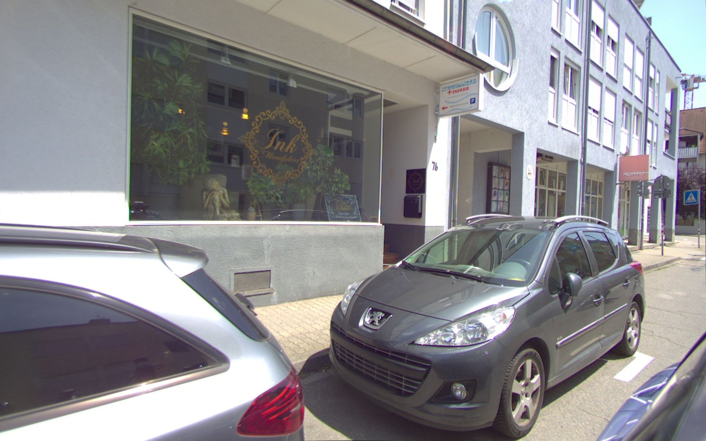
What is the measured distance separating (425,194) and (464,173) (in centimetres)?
504

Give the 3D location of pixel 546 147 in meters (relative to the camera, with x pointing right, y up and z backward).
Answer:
(6.01, 2.00, -11.04)

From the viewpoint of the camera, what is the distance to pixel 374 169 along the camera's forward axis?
8.43 metres

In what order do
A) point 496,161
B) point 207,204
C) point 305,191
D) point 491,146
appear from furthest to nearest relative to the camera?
1. point 496,161
2. point 491,146
3. point 305,191
4. point 207,204

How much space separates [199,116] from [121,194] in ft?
4.62

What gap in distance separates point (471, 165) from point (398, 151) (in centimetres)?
473

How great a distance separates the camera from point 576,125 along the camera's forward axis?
12534mm

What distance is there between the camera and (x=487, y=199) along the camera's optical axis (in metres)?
12.1

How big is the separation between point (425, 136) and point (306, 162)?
9.48ft

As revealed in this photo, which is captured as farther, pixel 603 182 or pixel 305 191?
pixel 603 182

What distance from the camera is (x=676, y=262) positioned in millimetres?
13759

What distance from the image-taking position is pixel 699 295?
7387mm

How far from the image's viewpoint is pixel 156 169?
455 cm

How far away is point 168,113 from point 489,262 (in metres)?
4.26

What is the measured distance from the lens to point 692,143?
4405cm

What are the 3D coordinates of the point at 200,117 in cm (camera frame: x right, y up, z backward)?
(-193, 125, -477)

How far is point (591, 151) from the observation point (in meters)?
13.3

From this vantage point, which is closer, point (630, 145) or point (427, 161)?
point (427, 161)

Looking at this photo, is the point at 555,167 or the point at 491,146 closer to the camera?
the point at 491,146

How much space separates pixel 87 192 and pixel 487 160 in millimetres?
11132

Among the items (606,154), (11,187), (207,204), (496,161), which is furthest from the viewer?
(606,154)

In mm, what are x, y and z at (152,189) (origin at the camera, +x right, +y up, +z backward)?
(-2299, 299, -4292)

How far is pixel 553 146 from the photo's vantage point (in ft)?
36.7
